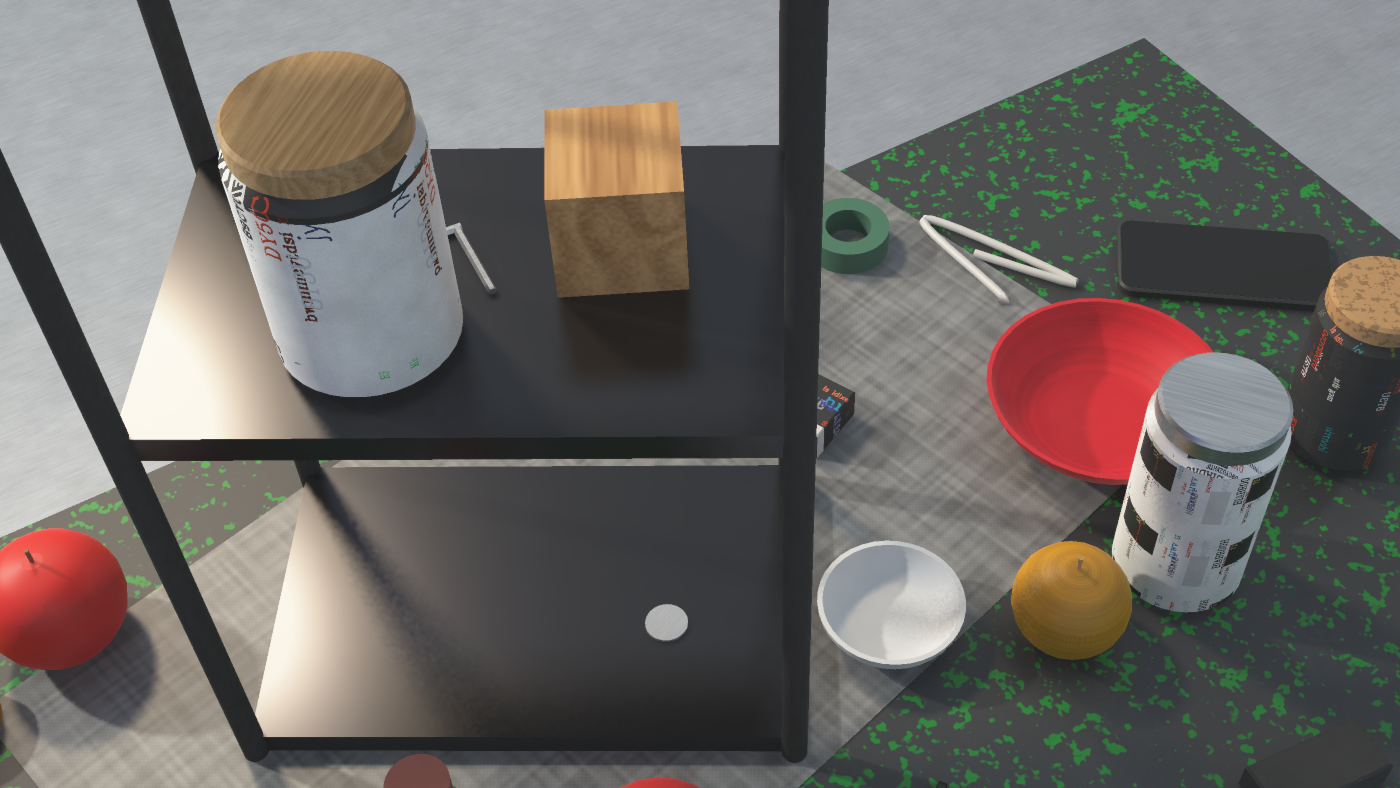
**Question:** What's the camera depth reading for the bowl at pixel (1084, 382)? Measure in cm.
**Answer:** 110.0 cm

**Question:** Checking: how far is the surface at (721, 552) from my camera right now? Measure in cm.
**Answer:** 100.9 cm

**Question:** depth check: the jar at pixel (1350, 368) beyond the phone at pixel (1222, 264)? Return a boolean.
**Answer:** false

